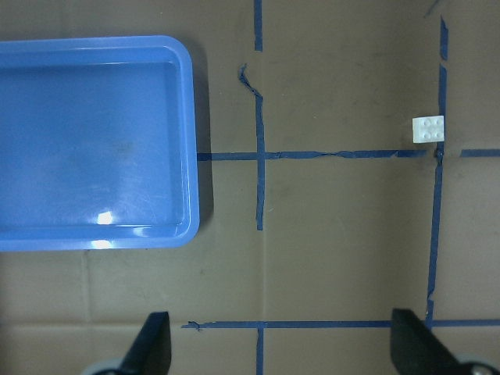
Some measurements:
To line up with the blue tray at pixel (98, 137), the gripper must shift left.
To point right at the blue tray at pixel (98, 137), the image-frame shift for the gripper is up.
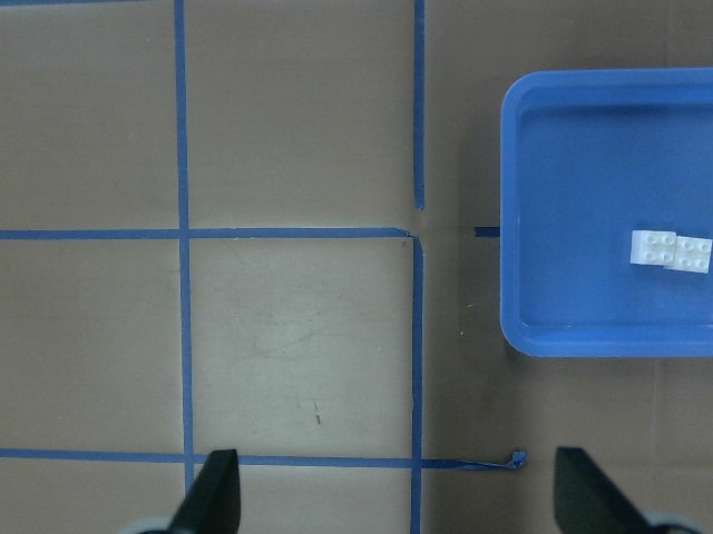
To line up with the block at pixel (652, 247), the gripper must shift right.
To point right at the block at pixel (652, 247), the image-frame shift for the gripper is up.
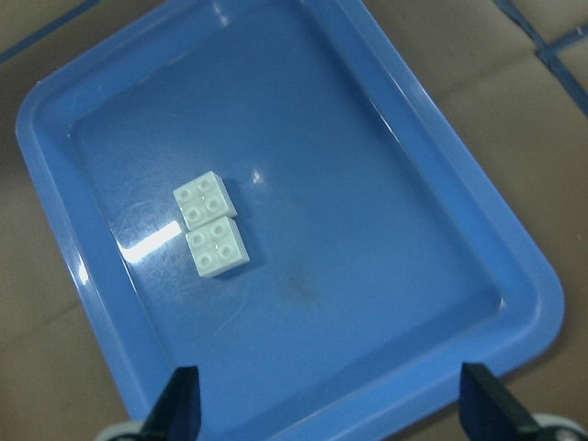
To line up with the block at pixel (215, 243), the gripper must shift left.
To point right at the blue tray at pixel (395, 271), the image-frame shift for the gripper is up.
